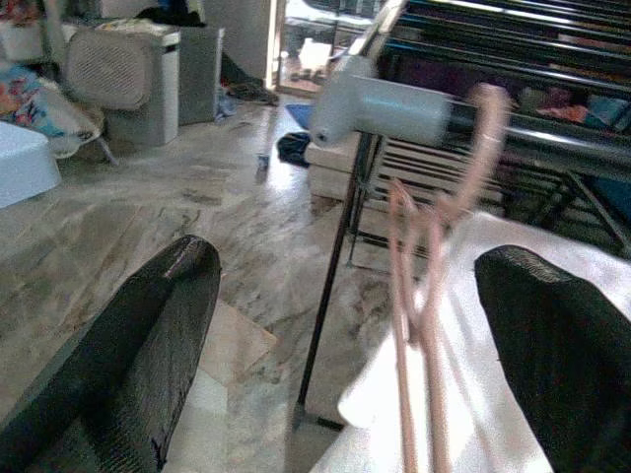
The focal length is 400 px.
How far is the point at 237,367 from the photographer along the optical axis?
3.353 feet

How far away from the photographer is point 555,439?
2.87 inches

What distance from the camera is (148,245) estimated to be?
1.364m

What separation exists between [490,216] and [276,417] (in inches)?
29.71

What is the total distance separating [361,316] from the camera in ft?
4.062

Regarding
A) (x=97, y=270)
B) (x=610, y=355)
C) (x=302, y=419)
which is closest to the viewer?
(x=610, y=355)

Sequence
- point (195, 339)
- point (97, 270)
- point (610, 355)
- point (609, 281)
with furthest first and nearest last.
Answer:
point (97, 270) > point (609, 281) > point (195, 339) > point (610, 355)

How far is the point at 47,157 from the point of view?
0.349m

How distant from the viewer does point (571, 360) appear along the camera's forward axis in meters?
0.067

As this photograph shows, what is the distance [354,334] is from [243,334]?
0.320 meters

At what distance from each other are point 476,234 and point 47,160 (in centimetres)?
38.6

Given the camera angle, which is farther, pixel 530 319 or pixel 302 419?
pixel 302 419

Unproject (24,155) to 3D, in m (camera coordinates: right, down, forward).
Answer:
(-0.241, -0.065, 0.331)

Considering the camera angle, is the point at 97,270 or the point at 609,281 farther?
the point at 97,270

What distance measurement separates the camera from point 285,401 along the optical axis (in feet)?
3.162

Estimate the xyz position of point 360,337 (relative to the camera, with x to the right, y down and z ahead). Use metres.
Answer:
(0.130, 0.302, 1.168)

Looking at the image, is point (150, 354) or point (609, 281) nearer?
point (150, 354)

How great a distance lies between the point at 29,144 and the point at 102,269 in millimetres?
997

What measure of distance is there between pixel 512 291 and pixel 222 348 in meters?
1.062

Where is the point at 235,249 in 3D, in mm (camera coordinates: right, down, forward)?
(-284, 58, 1422)

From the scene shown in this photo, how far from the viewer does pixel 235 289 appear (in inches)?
49.57

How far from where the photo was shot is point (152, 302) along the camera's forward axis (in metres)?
0.067

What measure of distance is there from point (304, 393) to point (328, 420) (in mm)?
90
